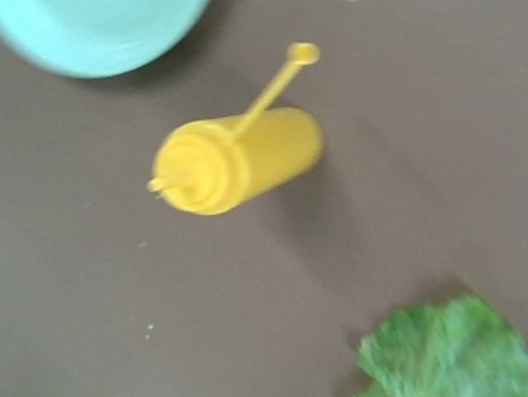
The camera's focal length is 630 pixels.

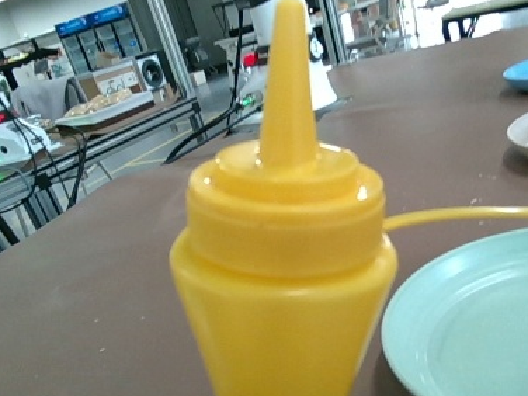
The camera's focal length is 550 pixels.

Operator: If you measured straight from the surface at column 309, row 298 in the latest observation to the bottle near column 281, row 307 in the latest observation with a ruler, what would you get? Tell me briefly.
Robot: It comes to 5 mm.
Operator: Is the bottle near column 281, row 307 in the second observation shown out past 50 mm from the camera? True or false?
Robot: True.
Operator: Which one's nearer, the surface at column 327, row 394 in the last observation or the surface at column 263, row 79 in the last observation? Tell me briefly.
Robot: The surface at column 327, row 394 in the last observation is in front.
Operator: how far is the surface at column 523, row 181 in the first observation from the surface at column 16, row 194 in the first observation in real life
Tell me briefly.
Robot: ~396 mm
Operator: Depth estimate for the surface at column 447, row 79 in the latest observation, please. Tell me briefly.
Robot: About 1071 mm.
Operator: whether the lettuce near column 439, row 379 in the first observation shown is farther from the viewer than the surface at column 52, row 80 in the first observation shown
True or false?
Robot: False.
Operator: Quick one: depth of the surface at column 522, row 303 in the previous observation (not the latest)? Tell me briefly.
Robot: It's about 411 mm away.
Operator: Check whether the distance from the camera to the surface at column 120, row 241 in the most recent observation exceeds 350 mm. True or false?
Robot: True.
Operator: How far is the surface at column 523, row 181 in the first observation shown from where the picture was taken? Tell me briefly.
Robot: I'd say 395 mm.
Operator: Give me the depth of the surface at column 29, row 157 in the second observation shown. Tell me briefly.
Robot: The surface at column 29, row 157 in the second observation shown sits about 1662 mm away.
